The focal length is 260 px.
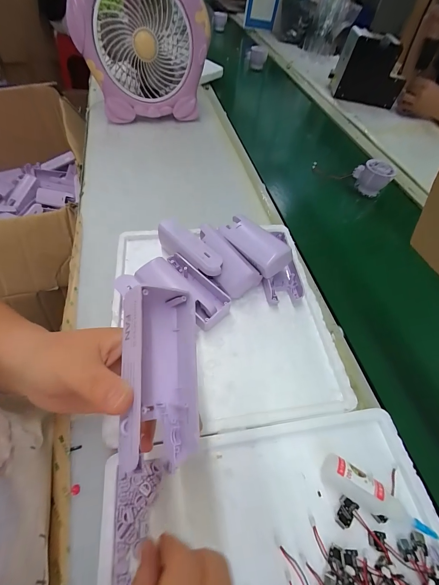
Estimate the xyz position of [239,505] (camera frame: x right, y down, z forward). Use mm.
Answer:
(17, 183, 225)

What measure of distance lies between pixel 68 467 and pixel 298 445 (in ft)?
0.703

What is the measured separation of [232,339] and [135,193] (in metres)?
0.379

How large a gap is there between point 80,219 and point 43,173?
0.506 m

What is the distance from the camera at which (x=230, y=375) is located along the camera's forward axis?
28.5cm

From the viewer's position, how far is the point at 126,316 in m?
0.170

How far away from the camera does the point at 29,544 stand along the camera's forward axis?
0.558 feet

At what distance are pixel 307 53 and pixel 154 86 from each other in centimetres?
86.3

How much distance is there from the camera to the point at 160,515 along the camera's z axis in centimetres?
21.7

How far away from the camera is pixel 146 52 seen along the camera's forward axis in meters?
0.536

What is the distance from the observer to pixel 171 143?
0.577 metres

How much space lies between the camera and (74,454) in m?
0.246

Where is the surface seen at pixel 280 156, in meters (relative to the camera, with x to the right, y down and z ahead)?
(0.403, -0.908, 1.745)

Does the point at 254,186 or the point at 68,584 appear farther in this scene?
the point at 254,186

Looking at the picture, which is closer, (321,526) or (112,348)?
(112,348)

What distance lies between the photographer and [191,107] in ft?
1.985

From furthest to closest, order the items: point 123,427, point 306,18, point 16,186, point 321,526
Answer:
point 306,18, point 16,186, point 321,526, point 123,427

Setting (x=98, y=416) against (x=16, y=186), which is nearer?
(x=98, y=416)

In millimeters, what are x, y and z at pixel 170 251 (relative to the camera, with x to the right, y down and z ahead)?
(-64, -54, 343)

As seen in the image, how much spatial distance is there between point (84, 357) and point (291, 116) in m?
1.673

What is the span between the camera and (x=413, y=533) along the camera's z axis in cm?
21.8

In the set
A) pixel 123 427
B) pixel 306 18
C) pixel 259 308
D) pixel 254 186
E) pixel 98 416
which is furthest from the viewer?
pixel 306 18

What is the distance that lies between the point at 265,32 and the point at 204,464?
166.5 centimetres
